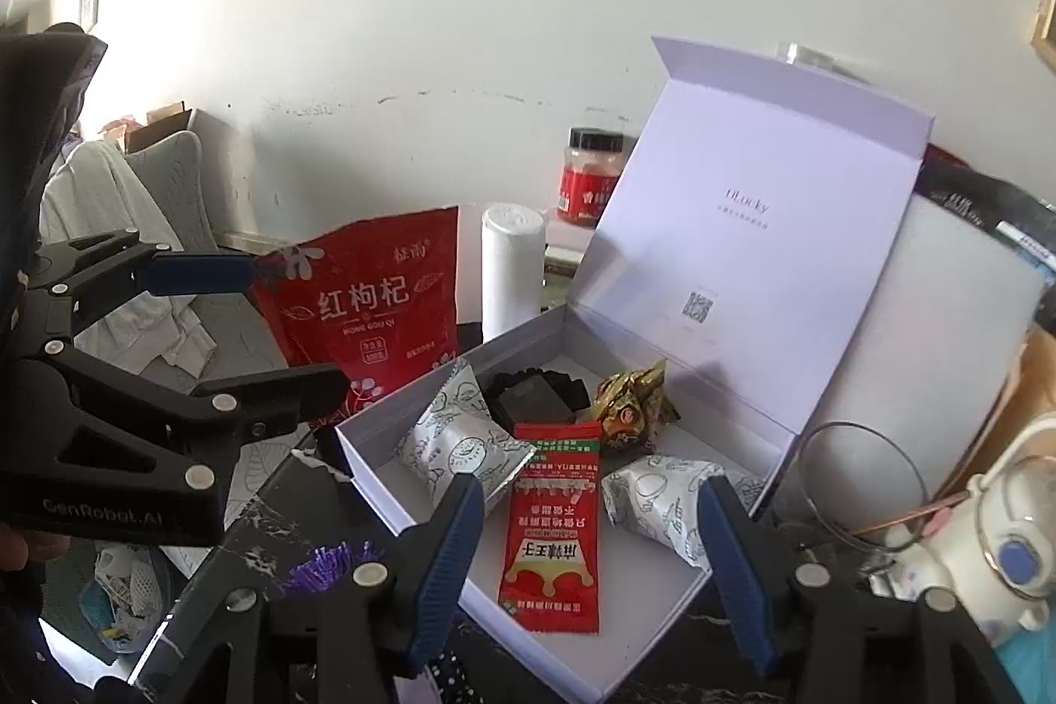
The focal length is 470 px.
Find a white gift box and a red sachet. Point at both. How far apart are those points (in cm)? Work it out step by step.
White gift box: pixel (624, 637), depth ≈ 23.8 cm
Red sachet: pixel (551, 541), depth ≈ 26.4 cm
Difference across the image ≈ 6.8 cm
Depth difference = 26.4 - 23.8 = 2.6 cm
Straight-line distance = sqrt(difference across the image^2 + depth difference^2) = sqrt(6.8^2 + 2.6^2) = 7.3 cm
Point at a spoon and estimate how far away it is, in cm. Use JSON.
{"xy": [909, 514], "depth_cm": 20.1}
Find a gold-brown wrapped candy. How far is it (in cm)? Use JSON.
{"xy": [630, 409], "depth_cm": 30.1}
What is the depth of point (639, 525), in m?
0.28
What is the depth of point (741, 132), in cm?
32.3
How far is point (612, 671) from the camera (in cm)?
22.0
